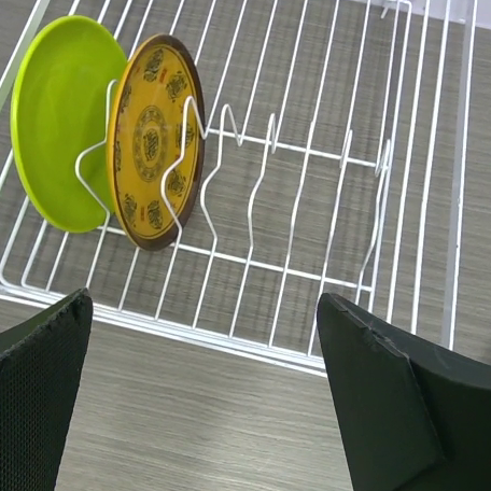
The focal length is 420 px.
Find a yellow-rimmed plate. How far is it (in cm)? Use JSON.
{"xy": [158, 81], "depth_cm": 29.1}
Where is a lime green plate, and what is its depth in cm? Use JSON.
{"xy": [74, 57], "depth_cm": 27.7}
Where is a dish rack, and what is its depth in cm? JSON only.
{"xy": [311, 208], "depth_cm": 37.7}
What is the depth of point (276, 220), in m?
0.373
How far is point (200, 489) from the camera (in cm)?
31.4
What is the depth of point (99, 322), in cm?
34.5
